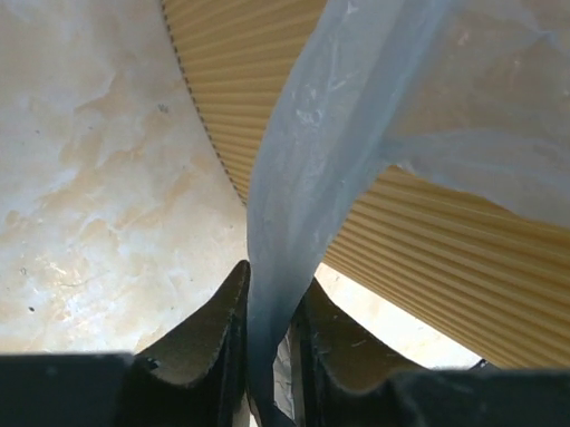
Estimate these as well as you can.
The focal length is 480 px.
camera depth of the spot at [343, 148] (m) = 0.102
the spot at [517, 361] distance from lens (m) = 0.134
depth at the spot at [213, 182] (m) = 0.263
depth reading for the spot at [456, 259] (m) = 0.132
